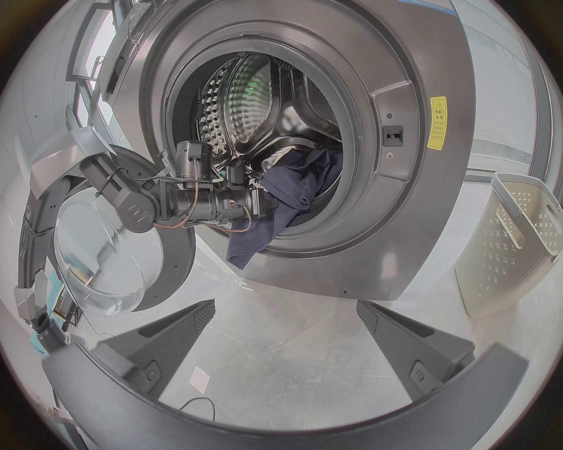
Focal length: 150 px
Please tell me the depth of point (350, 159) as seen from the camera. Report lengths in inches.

roughly 6.1 in

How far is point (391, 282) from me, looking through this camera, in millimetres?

roughly 293 mm

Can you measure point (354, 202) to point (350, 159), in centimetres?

roughly 6.1 cm

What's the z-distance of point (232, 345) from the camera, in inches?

roughly 16.9 in

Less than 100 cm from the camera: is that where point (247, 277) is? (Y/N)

Y

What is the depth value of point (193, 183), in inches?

roughly 7.2 in

